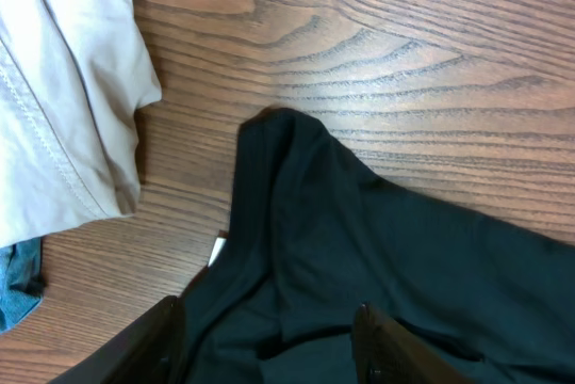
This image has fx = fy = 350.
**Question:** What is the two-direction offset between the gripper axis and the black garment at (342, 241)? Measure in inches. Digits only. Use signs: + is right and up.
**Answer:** [2.0, -2.6]

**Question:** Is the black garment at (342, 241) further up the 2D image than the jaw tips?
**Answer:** yes

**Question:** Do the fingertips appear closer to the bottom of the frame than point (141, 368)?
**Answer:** no

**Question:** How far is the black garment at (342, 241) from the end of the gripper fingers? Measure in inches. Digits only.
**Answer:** 6.1

